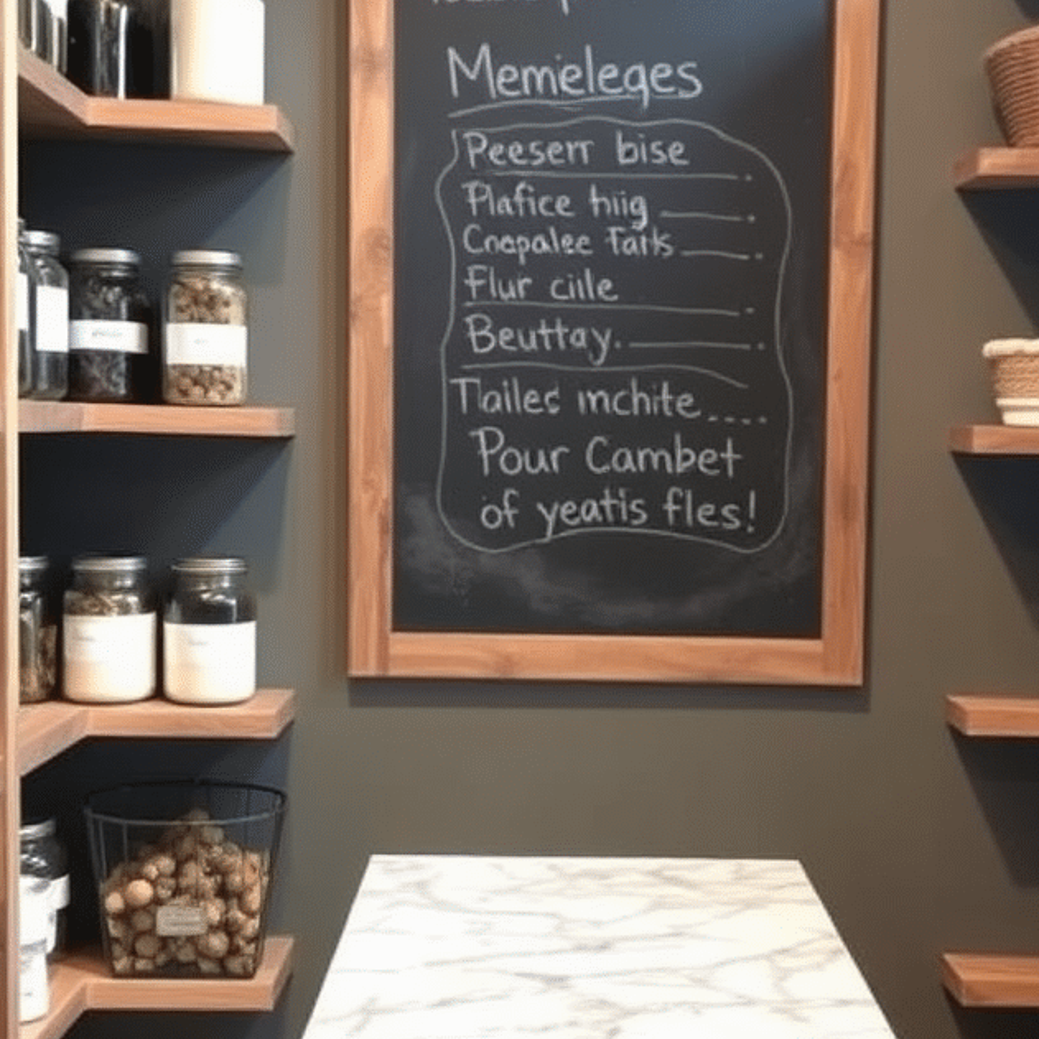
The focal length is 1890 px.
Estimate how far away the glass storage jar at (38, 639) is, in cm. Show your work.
Edges: (37, 556), (39, 703)
True size ≈ 19.4 cm
Size in pixels = √((39 − 37)² + (703 − 556)²) = 147 px
Distance = focal length × true size ÷ size in pixels = 1890 × 19.4 ÷ 147 = 249.4 cm
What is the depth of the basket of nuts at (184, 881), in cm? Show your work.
Edges: (84, 814), (283, 814)
True size ≈ 26.8 cm
Size in pixels = 283 − 84 = 199 px
Distance = focal length × true size ÷ size in pixels = 1890 × 26.8 ÷ 199 = 254.5 cm
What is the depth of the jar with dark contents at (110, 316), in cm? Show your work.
Edges: (110, 247), (111, 402)
True size ≈ 20.7 cm
Size in pixels = √((111 − 110)² + (402 − 247)²) = 155 px
Distance = focal length × true size ÷ size in pixels = 1890 × 20.7 ÷ 155 = 252.4 cm
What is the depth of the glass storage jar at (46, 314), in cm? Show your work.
Edges: (44, 231), (52, 400)
True size ≈ 21.3 cm
Size in pixels = √((52 − 44)² + (400 − 231)²) = 169 px
Distance = focal length × true size ÷ size in pixels = 1890 × 21.3 ÷ 169 = 238.2 cm
